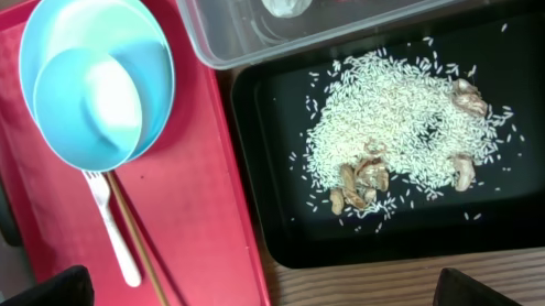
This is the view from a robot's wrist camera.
| camera range to the spot at x=65, y=2 | 0.353 m |
| the spot at x=24, y=233 distance from lens | 0.431 m |
| distant one of the spot at x=12, y=266, the spot at x=285, y=96 | the spot at x=12, y=266 |
